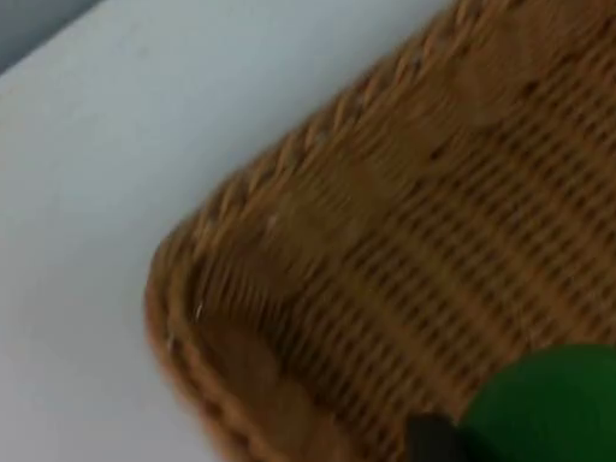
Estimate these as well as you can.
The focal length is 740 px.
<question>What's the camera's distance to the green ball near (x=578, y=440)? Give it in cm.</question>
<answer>approx. 10.1 centimetres</answer>
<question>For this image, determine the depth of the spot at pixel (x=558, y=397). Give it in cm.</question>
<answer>approx. 10.5 centimetres</answer>
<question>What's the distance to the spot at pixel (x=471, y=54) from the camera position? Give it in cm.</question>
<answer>approx. 26.6 centimetres</answer>
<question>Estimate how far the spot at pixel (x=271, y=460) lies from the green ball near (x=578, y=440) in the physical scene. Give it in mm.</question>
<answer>approx. 127 millimetres</answer>
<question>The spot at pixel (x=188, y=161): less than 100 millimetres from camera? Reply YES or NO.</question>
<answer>NO</answer>
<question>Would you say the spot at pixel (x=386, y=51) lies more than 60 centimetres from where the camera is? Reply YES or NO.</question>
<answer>NO</answer>
